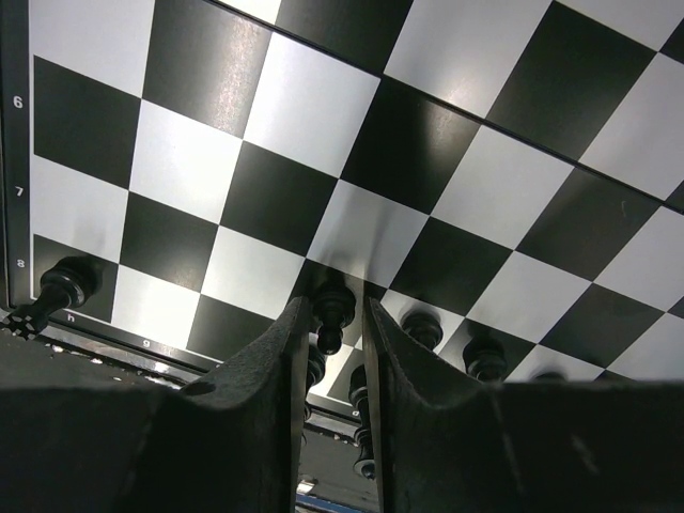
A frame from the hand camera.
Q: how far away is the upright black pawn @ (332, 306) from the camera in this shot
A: 147 millimeters
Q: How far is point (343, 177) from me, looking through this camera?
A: 130 millimeters
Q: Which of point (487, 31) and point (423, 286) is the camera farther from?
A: point (423, 286)
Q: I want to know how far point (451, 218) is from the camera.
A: 134 millimeters
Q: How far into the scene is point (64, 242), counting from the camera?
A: 151 millimeters
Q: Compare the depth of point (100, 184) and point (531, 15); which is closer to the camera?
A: point (531, 15)
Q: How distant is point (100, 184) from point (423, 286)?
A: 115 millimeters
